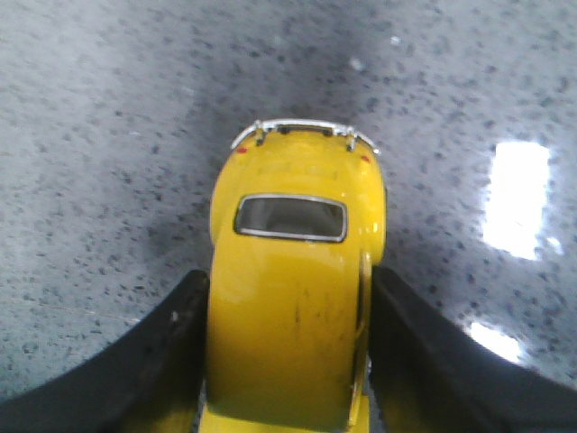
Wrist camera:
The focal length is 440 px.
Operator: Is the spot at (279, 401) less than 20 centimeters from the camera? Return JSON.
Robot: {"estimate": true}
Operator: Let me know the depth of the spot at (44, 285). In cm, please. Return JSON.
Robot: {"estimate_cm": 15.8}
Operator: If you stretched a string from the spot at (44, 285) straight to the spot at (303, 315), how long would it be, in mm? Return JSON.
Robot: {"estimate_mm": 111}
